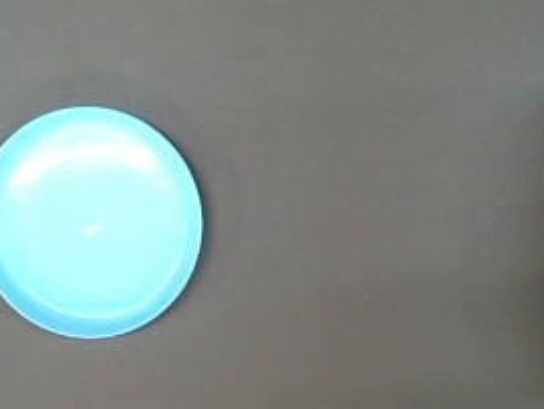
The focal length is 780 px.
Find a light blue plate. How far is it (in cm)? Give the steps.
Pixel: (89, 216)
Endpoints: (88, 107), (88, 337)
Span in the image = 337 - 107 = 230 px
Physical span ≈ 18.4 cm
Distance from the camera = focal length · physical span / span in the image = 780 · 18.4 / 230 = 62.4 cm
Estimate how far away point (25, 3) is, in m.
0.622
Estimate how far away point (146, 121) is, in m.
0.630
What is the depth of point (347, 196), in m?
0.630
